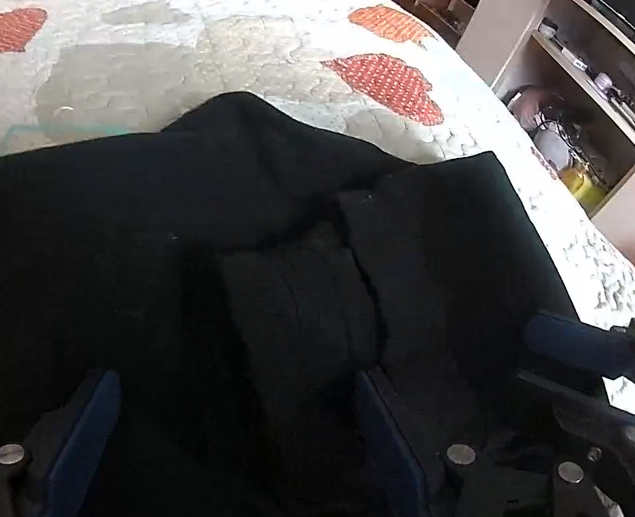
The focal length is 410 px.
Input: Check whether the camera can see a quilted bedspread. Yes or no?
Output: yes
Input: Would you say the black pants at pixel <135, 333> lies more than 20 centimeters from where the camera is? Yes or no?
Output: no
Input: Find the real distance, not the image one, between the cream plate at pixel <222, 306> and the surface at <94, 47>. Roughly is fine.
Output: no cream plate in view
